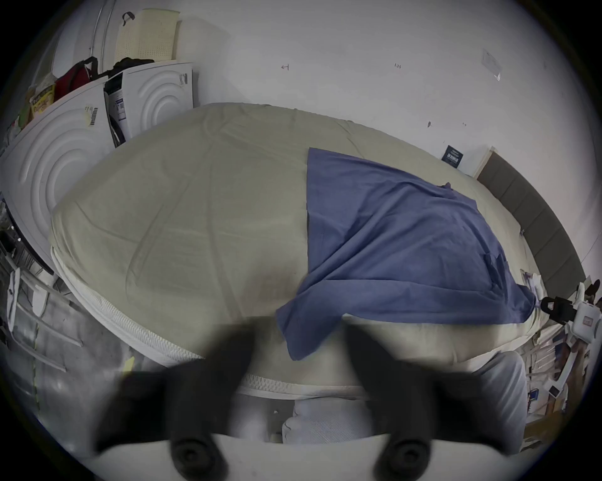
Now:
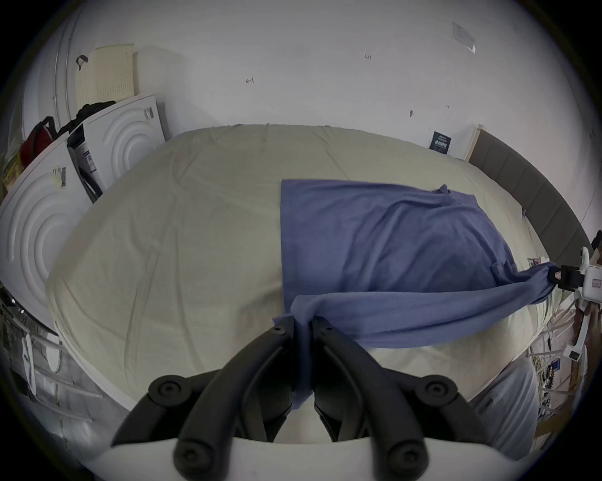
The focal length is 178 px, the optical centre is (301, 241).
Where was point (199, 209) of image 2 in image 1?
[233, 154]
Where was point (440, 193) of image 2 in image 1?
[444, 188]
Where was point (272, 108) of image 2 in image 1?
[301, 96]
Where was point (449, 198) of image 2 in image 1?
[451, 194]
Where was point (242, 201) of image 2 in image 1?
[274, 155]
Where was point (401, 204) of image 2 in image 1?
[408, 184]
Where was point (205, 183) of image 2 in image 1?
[240, 138]
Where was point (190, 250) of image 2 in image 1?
[224, 179]
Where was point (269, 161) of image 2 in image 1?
[297, 134]
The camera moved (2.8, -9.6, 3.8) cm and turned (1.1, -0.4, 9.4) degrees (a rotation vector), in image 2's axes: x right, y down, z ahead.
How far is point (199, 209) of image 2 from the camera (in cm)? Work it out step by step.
In image 1: (233, 154)
Lens distortion: too large to triangulate
Estimated depth ≈ 31.8 cm
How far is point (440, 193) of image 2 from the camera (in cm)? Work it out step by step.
In image 1: (444, 188)
Lens distortion: too large to triangulate
Estimated depth ≈ 38.8 cm
